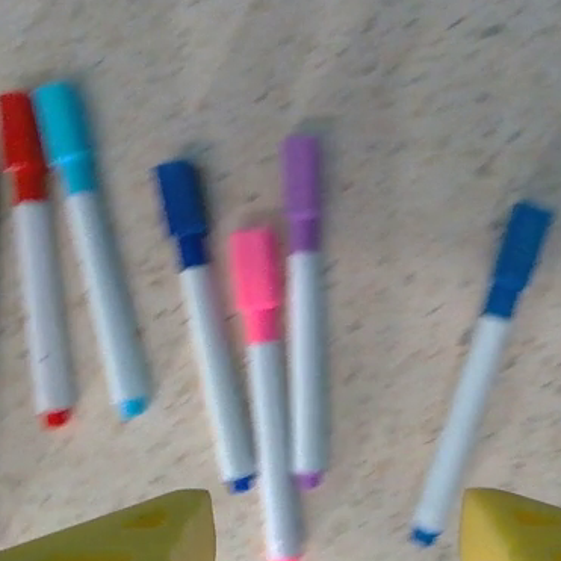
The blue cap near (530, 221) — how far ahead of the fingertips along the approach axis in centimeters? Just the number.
9.7
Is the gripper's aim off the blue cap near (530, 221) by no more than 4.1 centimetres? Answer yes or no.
No
